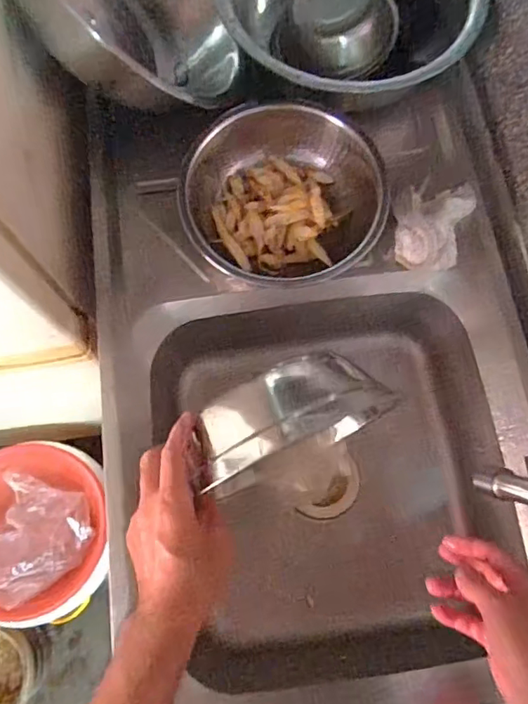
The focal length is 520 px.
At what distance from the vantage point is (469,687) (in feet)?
1.90

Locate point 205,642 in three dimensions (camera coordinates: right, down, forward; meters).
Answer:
(-0.067, 0.331, 0.590)

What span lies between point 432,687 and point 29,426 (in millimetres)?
959

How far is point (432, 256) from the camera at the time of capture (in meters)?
0.62

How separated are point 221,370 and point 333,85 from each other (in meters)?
0.41

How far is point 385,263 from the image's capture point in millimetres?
659

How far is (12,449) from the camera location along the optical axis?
106.2cm

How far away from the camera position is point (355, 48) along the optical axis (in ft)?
2.26

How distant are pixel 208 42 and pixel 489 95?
0.39m

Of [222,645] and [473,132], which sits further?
[473,132]

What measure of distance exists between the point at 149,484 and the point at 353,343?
48.6 cm

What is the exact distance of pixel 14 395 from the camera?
113.8cm

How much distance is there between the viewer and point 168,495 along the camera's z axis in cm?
40.4

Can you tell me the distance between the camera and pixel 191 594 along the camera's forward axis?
39.0 cm

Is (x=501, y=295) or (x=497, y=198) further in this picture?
(x=497, y=198)

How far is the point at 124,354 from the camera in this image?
0.62m

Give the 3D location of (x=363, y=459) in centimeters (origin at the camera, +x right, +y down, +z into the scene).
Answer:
(15.0, 16.1, 77.8)

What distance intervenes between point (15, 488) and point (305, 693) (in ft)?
2.21

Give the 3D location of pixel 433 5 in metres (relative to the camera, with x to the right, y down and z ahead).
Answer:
(0.226, -0.460, 0.688)

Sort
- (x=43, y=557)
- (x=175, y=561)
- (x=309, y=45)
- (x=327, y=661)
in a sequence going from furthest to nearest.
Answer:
(x=43, y=557) > (x=309, y=45) > (x=327, y=661) > (x=175, y=561)

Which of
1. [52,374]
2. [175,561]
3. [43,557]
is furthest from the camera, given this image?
[52,374]

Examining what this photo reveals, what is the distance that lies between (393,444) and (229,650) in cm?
35.6

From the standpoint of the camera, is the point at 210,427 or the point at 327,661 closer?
the point at 210,427
